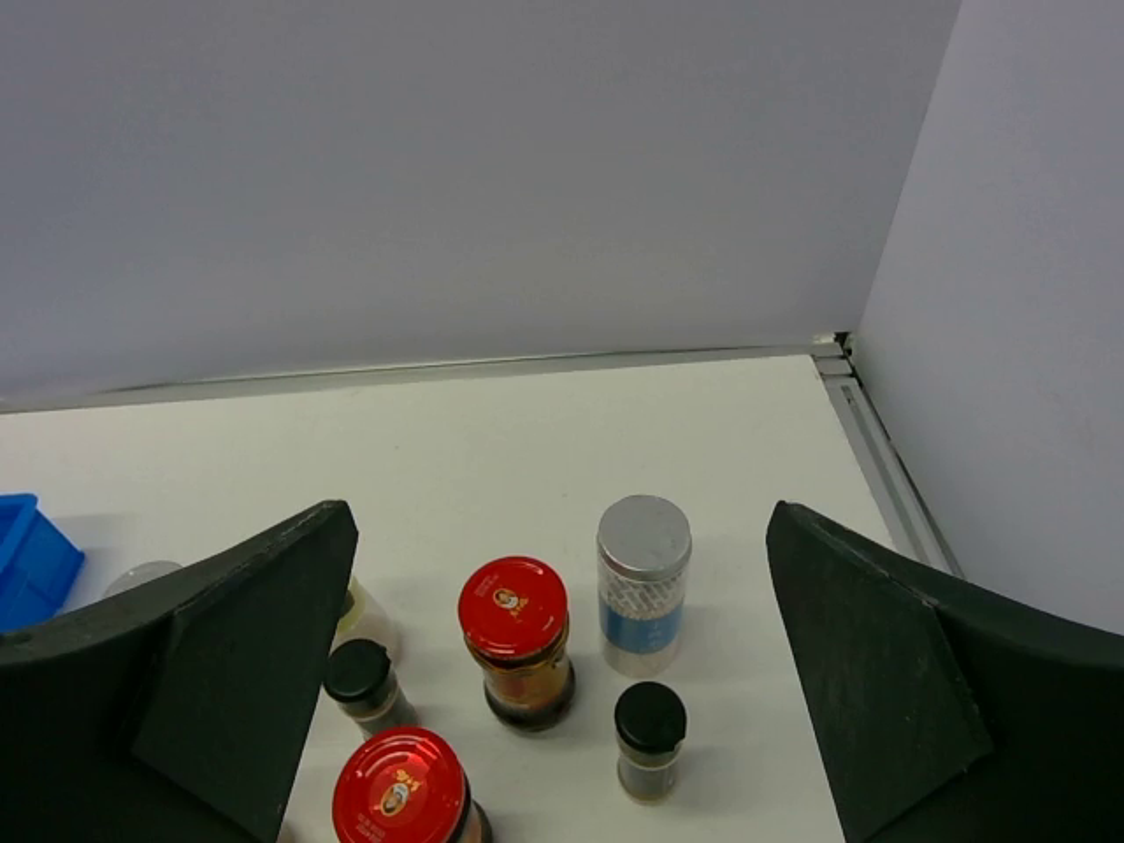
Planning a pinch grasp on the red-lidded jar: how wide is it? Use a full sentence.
The red-lidded jar is approximately 5.9 centimeters in width.
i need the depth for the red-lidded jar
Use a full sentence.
The range from the camera to the red-lidded jar is 39.5 centimeters.
